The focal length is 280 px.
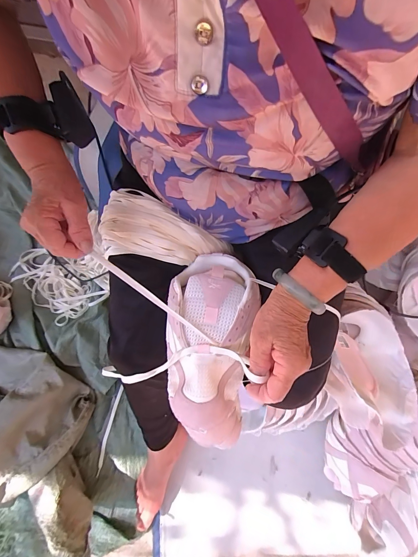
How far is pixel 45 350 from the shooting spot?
69.1 centimetres

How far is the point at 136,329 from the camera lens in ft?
1.299

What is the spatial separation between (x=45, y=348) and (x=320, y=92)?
29.85 inches

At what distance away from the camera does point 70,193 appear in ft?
1.009

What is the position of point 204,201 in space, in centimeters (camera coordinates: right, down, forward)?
(-0.5, -9.5, 33.1)

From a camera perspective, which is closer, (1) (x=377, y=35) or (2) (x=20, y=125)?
(1) (x=377, y=35)

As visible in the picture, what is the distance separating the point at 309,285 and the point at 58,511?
64.0cm

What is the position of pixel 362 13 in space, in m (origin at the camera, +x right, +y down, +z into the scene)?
(0.083, -0.144, 0.138)

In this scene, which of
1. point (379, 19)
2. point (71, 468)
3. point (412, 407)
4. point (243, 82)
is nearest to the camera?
point (379, 19)

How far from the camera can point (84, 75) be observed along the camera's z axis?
20.5 centimetres

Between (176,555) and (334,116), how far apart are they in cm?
88.4

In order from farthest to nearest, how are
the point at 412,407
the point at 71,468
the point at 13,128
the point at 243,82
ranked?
the point at 71,468, the point at 412,407, the point at 13,128, the point at 243,82

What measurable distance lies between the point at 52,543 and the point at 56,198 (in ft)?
1.993

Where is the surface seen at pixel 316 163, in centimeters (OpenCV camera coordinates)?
(9.5, -10.3, 23.5)

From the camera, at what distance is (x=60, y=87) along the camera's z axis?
320 mm

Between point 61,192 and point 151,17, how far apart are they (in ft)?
0.647

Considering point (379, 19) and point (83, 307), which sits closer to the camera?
point (379, 19)

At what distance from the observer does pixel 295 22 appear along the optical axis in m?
0.146

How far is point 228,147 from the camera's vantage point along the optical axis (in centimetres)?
23.5

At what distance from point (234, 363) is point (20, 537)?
2.281 feet

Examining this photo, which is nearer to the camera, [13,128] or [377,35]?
[377,35]

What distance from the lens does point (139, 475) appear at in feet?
2.239

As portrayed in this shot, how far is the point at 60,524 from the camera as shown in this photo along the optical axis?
0.547 meters
